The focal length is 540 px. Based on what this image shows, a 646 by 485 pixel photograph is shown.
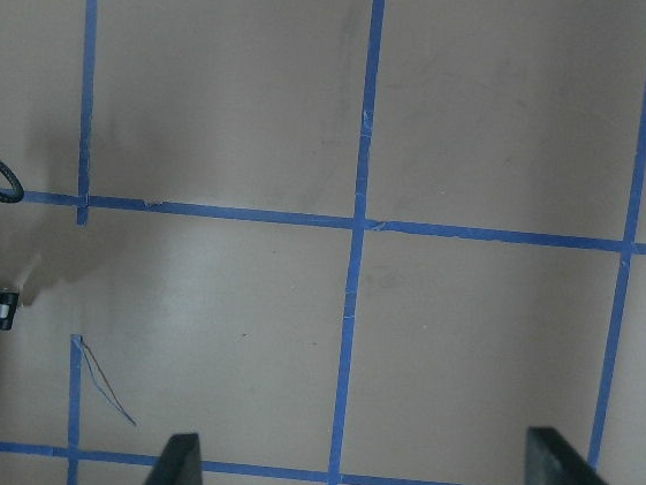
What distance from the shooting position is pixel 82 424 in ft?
1.638

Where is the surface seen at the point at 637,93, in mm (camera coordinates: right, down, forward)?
(269, -127, 460)

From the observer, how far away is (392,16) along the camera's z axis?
0.455m

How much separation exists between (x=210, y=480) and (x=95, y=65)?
0.392m

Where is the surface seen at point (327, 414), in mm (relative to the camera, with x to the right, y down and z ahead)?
(4, 159, 495)

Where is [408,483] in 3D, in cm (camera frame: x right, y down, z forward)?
(8.0, 22.6, 50.1)

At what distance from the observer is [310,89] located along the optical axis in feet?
1.519

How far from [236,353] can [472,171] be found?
267 millimetres

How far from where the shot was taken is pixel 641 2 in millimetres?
451

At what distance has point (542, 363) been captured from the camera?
0.487 metres

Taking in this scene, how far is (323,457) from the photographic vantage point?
0.500m

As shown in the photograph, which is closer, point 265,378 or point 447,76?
point 447,76

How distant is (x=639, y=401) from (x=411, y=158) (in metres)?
0.307

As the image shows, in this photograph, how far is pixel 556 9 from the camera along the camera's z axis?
1.486 ft

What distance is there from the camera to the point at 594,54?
1.498ft

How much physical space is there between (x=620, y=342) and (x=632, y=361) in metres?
0.021

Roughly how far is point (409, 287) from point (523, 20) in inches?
9.72

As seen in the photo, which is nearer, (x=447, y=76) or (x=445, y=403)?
(x=447, y=76)

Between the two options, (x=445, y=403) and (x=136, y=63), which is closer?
(x=136, y=63)

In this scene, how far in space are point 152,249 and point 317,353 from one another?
176mm

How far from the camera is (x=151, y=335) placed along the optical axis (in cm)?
48.9
